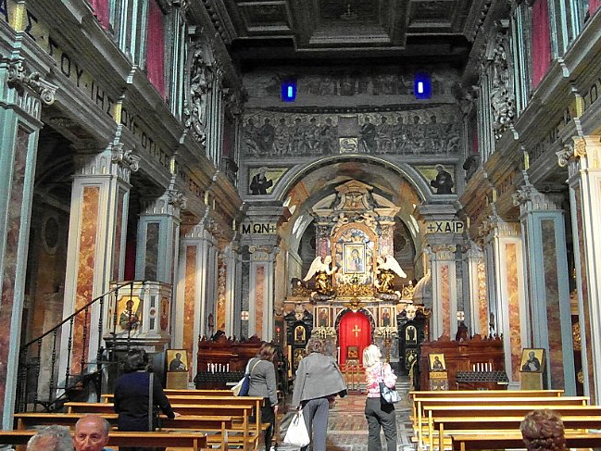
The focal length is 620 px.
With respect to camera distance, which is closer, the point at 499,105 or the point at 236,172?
the point at 499,105

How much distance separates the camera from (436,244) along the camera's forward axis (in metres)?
20.5

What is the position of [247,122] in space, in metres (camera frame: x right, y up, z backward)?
(-1.80, 3.51, -21.51)

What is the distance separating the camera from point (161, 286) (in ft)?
31.0

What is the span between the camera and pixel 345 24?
1930 centimetres

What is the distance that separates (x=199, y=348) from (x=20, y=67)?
333 inches

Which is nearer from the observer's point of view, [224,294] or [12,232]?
[12,232]

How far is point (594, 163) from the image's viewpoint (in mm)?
9241

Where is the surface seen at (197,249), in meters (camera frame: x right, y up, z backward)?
(-2.60, -0.61, -15.93)

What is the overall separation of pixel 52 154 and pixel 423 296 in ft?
53.7

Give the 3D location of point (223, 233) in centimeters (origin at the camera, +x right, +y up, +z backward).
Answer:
(-224, -25, -1835)

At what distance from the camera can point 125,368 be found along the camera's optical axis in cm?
533

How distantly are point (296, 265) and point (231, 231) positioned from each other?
8.80 metres

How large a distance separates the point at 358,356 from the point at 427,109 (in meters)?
10.1

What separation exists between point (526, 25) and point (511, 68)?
143cm

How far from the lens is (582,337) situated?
9378 millimetres

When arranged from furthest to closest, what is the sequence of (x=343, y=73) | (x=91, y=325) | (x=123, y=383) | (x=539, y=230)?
(x=343, y=73) > (x=539, y=230) > (x=91, y=325) > (x=123, y=383)

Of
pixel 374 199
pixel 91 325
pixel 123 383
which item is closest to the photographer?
pixel 123 383

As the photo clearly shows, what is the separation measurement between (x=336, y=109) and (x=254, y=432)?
15.0 meters

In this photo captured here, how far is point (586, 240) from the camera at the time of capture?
919cm

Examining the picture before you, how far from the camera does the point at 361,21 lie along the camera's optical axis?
19.1m

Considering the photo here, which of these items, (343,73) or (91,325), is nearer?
(91,325)

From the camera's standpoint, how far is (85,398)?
8.94 meters
